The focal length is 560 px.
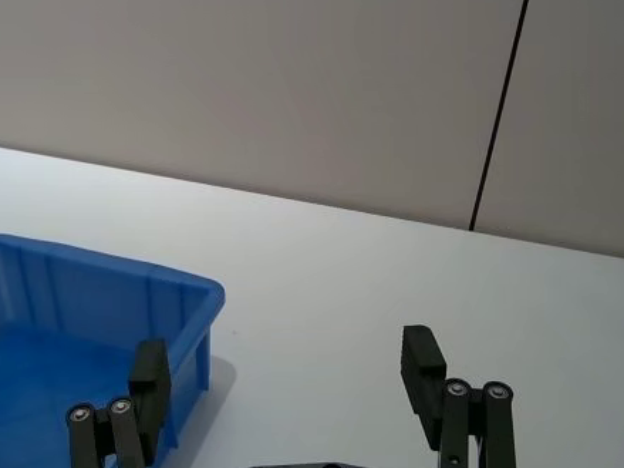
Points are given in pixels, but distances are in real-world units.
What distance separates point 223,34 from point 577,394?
1.340 feet

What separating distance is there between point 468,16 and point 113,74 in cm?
34.6

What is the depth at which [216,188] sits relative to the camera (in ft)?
1.91

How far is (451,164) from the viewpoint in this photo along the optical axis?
0.53 meters

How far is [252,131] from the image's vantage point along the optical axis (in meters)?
0.56

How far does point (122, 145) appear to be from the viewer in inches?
23.43

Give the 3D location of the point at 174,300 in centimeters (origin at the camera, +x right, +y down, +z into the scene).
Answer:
(-8.7, 4.2, 34.8)

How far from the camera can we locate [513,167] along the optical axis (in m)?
0.52

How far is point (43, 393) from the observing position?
0.34 m

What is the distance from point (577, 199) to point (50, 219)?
487 millimetres

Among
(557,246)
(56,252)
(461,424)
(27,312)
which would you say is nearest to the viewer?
(461,424)

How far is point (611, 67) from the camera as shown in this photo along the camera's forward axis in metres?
0.46

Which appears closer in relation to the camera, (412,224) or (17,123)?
(412,224)

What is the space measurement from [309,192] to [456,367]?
0.25m

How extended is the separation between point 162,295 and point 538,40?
359 millimetres

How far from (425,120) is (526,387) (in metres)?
0.25

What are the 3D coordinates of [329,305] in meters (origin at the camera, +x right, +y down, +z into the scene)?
(0.013, 0.055, 0.444)

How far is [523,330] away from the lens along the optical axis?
1.434 feet

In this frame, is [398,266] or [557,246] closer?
[398,266]

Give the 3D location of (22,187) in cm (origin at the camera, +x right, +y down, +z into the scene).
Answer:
(-29.9, -4.8, 55.2)

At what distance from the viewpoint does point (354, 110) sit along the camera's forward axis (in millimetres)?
525

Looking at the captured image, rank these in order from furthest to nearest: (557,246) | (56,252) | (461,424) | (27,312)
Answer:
(557,246) > (27,312) > (56,252) > (461,424)

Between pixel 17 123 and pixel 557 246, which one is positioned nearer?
pixel 557 246
